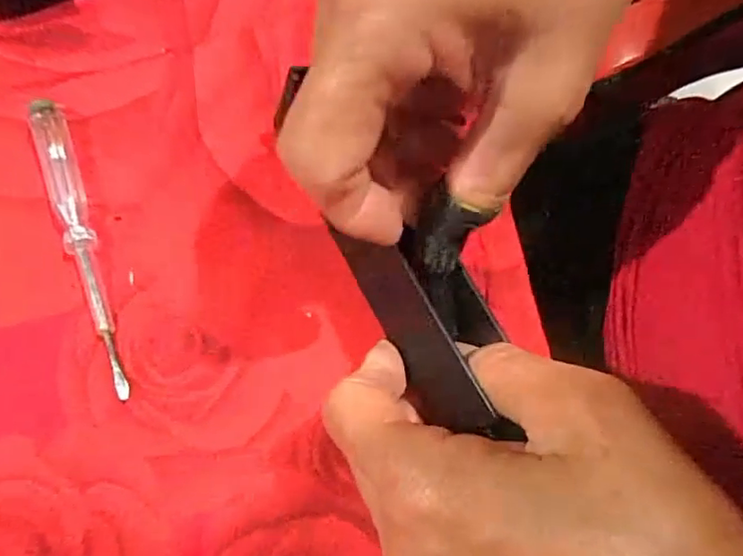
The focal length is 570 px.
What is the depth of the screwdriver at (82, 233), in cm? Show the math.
Edges: (40, 98), (118, 400)
True size across the view ≈ 12.8 cm
Size in pixels = √((118 - 40)² + (400 - 98)²) = 312 px
Depth = focal length · true size / size in pixels = 570 · 12.8 / 312 = 23.4 cm
